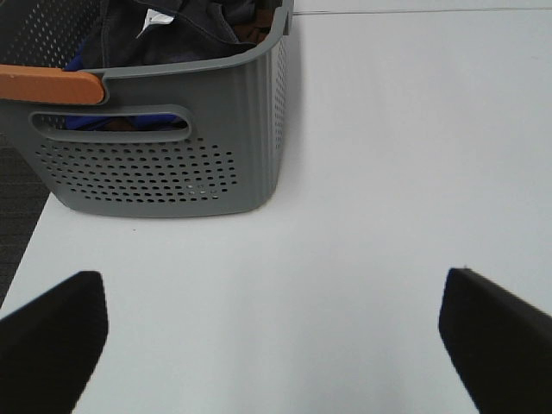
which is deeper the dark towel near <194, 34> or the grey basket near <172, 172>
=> The dark towel.
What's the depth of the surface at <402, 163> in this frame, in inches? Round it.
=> 19 in.
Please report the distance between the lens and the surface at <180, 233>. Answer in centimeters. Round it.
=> 42 cm.
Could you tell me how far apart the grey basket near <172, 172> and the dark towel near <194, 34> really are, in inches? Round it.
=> 6 in.
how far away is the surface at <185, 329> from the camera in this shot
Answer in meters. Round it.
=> 0.36 m.
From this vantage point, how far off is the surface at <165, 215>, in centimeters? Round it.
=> 43 cm.
